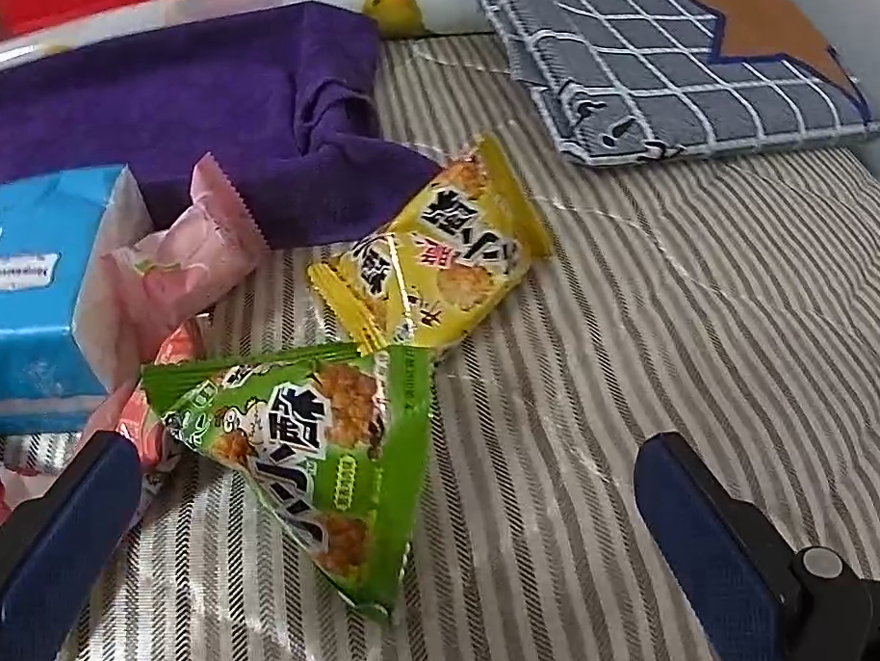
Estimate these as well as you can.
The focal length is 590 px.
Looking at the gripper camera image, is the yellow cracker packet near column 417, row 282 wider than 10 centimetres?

Nope

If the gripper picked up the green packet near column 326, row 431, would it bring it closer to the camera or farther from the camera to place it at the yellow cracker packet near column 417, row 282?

Farther

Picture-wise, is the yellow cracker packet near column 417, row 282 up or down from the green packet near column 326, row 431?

Up

